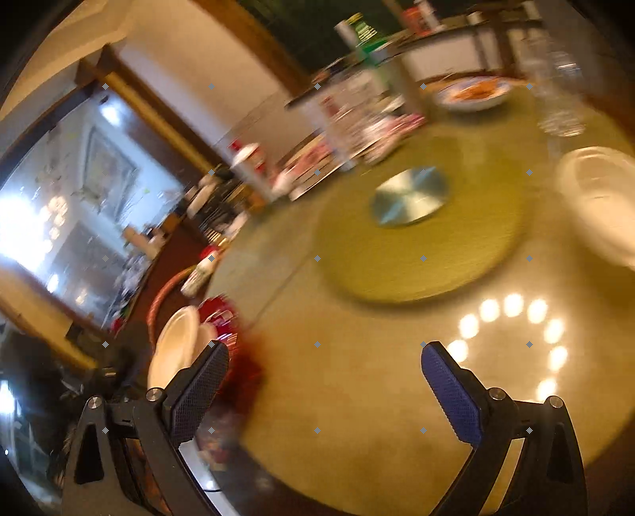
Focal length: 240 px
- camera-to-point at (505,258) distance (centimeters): 21
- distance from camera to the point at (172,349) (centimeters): 32
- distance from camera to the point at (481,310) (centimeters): 20
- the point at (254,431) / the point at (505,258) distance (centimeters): 38
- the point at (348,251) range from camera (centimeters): 34
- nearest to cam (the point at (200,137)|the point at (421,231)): point at (421,231)
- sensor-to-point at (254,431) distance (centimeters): 27
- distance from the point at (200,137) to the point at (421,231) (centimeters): 187
